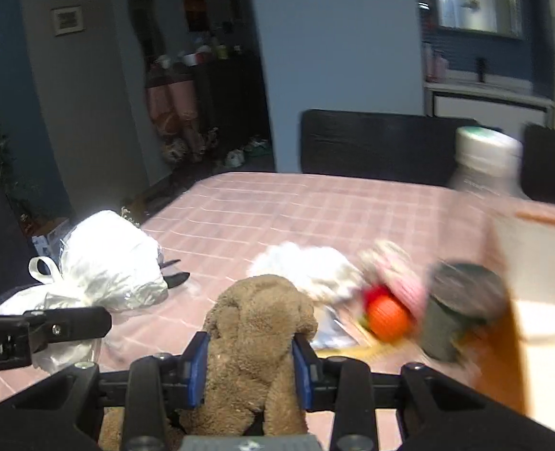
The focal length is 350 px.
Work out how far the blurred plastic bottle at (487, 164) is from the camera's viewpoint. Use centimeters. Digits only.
17.8
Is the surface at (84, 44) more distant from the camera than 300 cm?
No
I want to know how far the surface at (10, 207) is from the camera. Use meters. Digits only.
1.439
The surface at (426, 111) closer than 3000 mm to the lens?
Yes
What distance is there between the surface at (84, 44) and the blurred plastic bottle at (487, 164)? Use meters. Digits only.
2.707
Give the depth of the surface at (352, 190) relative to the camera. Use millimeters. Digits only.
677
